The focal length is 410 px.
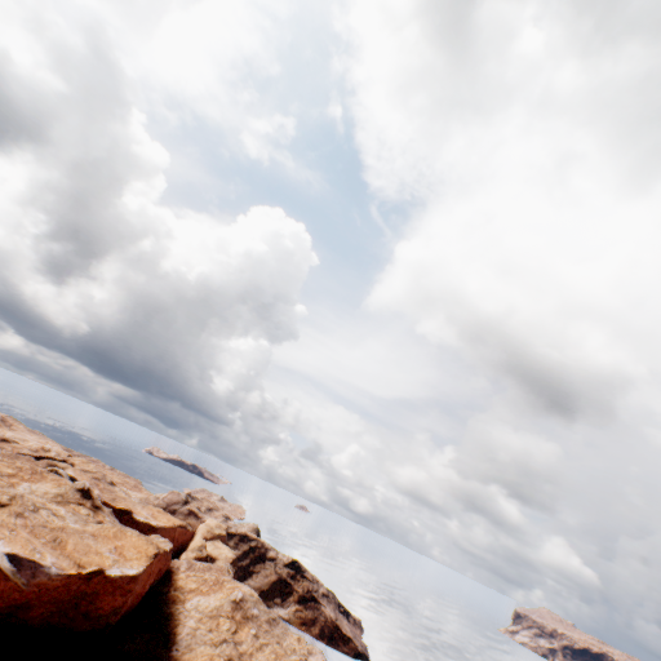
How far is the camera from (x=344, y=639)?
77.3 metres

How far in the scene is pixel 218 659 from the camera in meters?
42.7

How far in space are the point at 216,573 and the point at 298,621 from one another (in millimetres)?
27745

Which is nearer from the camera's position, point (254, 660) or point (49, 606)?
point (49, 606)

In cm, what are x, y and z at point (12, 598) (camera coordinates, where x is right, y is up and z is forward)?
(-2481, -2084, 3025)

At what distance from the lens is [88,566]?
36383mm

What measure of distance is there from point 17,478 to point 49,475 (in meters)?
6.10

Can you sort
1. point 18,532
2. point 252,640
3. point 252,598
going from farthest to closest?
point 252,598 → point 252,640 → point 18,532

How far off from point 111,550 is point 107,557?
1400 mm

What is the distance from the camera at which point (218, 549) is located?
249ft

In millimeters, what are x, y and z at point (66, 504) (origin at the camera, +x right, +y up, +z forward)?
(-35594, -23371, 52894)

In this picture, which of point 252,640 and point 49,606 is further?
point 252,640

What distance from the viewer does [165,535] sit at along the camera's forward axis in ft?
231

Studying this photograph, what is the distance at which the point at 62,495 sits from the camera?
177 ft

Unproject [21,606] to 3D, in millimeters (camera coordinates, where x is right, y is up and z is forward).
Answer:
(-25375, -22568, 31876)

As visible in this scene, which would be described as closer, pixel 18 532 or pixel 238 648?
pixel 18 532

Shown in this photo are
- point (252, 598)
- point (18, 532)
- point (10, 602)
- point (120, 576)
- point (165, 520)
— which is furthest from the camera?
point (165, 520)

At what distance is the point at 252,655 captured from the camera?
47.2 m

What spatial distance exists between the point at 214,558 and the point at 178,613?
21.9 meters

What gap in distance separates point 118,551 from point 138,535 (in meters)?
14.5

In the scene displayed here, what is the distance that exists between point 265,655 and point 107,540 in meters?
22.7

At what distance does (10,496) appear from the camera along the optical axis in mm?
40172

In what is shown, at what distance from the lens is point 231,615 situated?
5252cm
